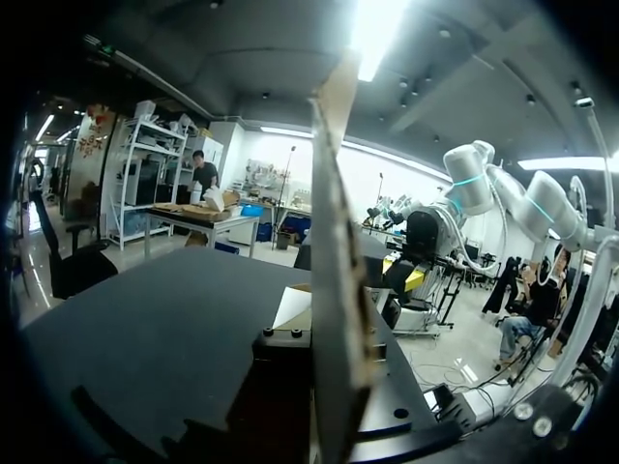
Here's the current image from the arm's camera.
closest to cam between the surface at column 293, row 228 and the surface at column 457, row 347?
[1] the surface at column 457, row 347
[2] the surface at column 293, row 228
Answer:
[1] the surface at column 457, row 347
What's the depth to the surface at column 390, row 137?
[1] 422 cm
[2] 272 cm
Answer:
[1] 422 cm
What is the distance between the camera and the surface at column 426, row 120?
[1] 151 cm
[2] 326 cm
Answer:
[2] 326 cm
